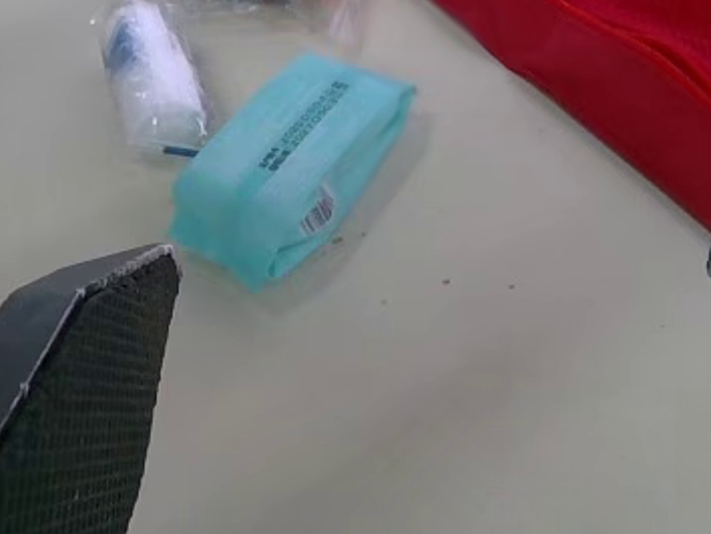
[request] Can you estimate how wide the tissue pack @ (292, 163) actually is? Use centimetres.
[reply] About 5.0 centimetres across.
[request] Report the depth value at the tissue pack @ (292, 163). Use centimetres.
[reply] 25.2 centimetres, roughly.
